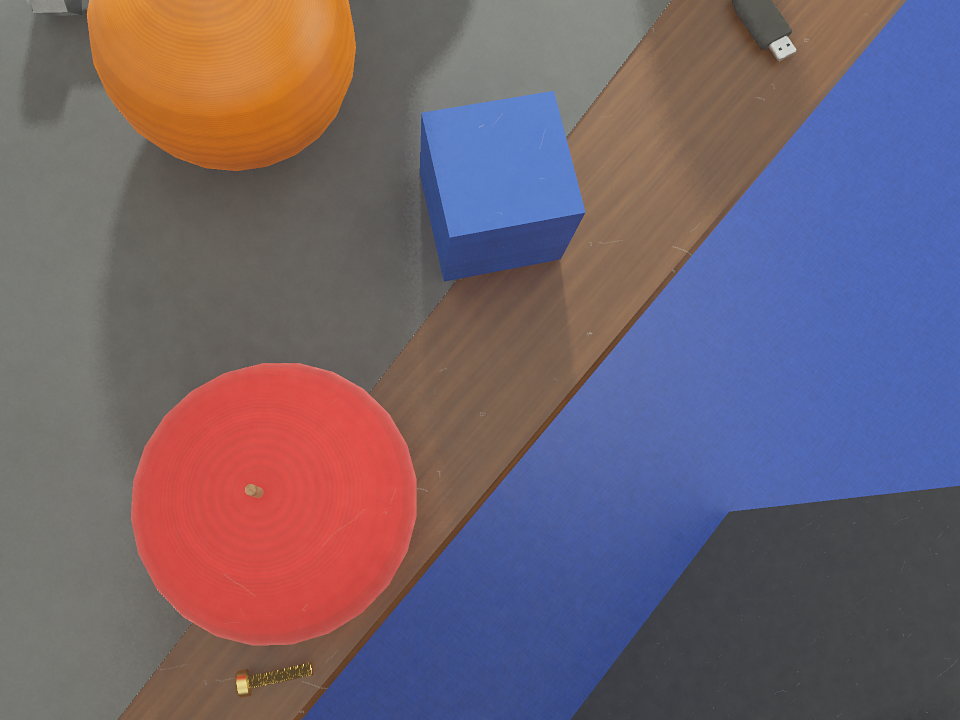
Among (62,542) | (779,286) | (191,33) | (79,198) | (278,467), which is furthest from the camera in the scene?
(779,286)

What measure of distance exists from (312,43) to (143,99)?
0.160 ft

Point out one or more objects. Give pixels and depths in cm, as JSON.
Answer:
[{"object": "bolt", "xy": [269, 678], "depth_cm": 25.6}]

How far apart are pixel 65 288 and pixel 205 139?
0.075 m

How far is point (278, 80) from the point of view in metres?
0.239

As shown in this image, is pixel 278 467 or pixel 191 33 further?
pixel 191 33

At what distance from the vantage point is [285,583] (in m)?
0.205

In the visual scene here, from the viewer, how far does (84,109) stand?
29.3 cm

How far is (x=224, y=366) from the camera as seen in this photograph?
279mm

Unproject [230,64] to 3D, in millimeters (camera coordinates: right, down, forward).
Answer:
(-66, -79, 232)

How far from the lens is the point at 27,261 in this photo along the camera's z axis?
28.1 centimetres

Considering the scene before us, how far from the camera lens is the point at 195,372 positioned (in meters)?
0.278

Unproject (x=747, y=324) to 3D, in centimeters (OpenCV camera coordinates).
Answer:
(37.7, -5.0, 123.0)

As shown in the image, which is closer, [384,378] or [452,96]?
[384,378]

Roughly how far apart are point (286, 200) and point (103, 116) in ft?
0.223

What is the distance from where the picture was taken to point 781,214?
127.0 centimetres

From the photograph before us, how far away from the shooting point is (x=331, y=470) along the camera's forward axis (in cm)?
20.9

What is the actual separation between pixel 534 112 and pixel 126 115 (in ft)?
0.388
